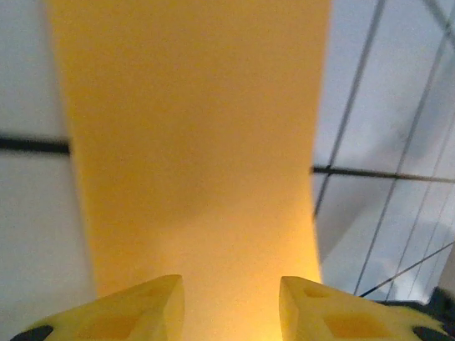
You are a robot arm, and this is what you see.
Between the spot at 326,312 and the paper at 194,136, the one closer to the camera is the spot at 326,312.
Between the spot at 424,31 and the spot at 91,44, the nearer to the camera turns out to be the spot at 91,44.
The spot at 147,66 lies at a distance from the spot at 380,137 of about 15.5 cm.
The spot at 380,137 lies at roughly 19.1 cm from the camera.
